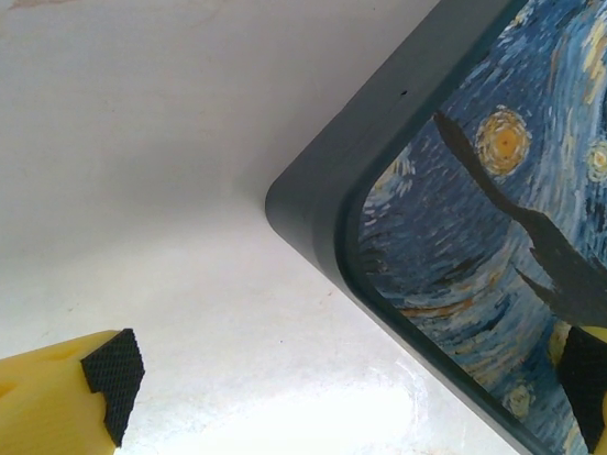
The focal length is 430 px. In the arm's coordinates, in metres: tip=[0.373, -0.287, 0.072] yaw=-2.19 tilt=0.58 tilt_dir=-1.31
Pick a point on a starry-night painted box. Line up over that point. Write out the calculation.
Starry-night painted box: pixel (495, 197)
Going straight down, the gripper lands at: (284, 294)
Error right in the picture ≈ 0.023 m
Error up in the picture ≈ 0.033 m
Picture right, in the arm's axes = (cos(yaw), sin(yaw)) = (cos(-2.19), sin(-2.19)) = (-0.580, -0.814)
Picture up, in the arm's axes = (-sin(yaw), cos(yaw)) = (0.814, -0.580)
Move = error right × picture right + error up × picture up = 0.023 × (-0.580, -0.814) + 0.033 × (0.814, -0.580) = (0.014, -0.038) m
New position = tip + move = (0.373, -0.287) + (0.014, -0.038) = (0.387, -0.325) m
Length of the move = √(0.014² + (-0.038)²) = 0.040 m
Lined up before moving (within 0.02 m)? 0.040 ≥ 0.02, so no
